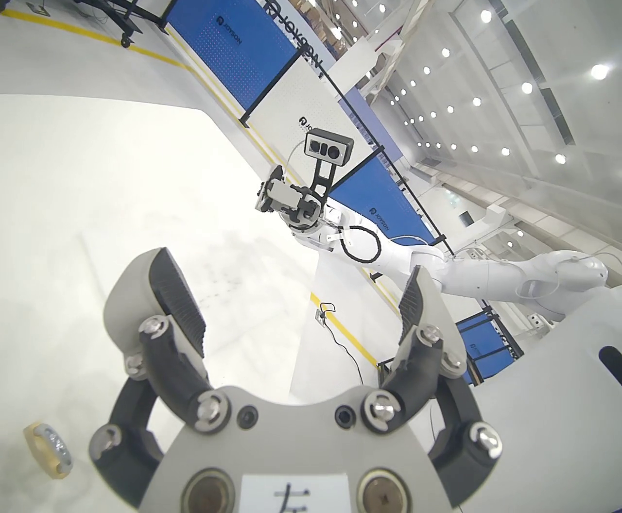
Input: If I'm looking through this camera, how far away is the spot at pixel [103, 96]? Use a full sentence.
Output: The camera is separated from the spot at pixel [103, 96] by 1.31 m.
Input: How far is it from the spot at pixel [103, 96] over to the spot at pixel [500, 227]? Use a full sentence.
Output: Going straight from the spot at pixel [103, 96] to the spot at pixel [500, 227] covers 6.78 m.
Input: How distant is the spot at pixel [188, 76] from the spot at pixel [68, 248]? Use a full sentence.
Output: The estimated distance from the spot at pixel [188, 76] to the spot at pixel [68, 248] is 3.00 m.
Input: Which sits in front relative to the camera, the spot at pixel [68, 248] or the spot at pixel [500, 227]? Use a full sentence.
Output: Looking at the spot at pixel [68, 248] and the spot at pixel [500, 227], what sits nearer the lens is the spot at pixel [68, 248].
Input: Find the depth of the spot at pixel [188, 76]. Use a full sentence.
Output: The spot at pixel [188, 76] is at a depth of 2.36 m.
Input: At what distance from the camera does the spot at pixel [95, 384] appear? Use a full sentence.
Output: From the viewpoint of this photo, the spot at pixel [95, 384] is 0.20 m away.
